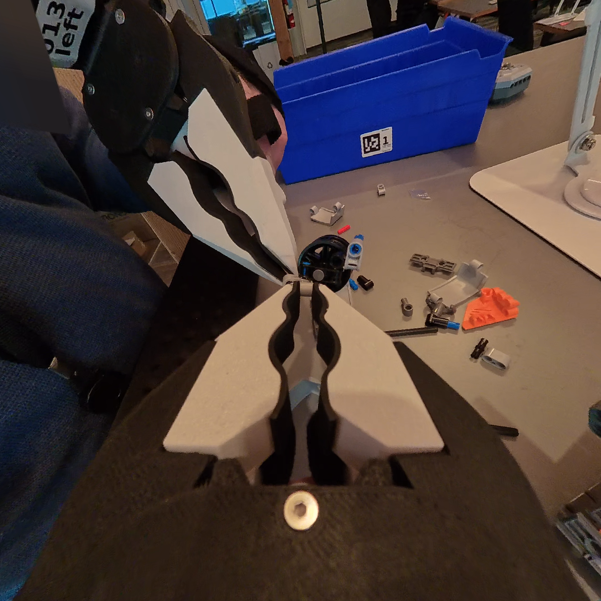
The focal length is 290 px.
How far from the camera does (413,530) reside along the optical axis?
4.5 cm

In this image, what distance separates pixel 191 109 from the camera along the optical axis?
0.15 meters

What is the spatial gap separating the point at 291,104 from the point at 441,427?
1.283 ft

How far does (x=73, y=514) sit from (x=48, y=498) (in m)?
0.22

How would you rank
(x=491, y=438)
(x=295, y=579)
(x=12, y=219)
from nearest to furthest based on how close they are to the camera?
(x=295, y=579)
(x=491, y=438)
(x=12, y=219)

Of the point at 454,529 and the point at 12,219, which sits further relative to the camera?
the point at 12,219

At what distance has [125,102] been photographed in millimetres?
161

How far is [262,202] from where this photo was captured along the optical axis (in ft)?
0.50

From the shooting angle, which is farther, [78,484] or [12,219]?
[12,219]

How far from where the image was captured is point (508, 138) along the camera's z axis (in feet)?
1.24

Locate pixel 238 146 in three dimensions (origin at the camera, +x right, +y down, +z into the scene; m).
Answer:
(-0.031, -0.077, 0.148)

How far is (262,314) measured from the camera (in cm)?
10.7

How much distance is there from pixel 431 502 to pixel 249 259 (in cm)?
13.7

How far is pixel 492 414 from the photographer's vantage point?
0.561 ft

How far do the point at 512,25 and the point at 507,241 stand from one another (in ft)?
8.72

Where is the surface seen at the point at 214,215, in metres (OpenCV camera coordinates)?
(-0.048, -0.047, 0.164)

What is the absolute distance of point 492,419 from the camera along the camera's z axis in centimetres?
16.9

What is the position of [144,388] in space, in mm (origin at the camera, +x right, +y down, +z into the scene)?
(-122, 70, 224)

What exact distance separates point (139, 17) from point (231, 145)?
0.07 m

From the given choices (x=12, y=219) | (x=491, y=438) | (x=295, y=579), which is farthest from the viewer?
(x=12, y=219)

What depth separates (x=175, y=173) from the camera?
166mm

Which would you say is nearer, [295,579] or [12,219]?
[295,579]

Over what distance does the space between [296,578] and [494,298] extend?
0.24 meters
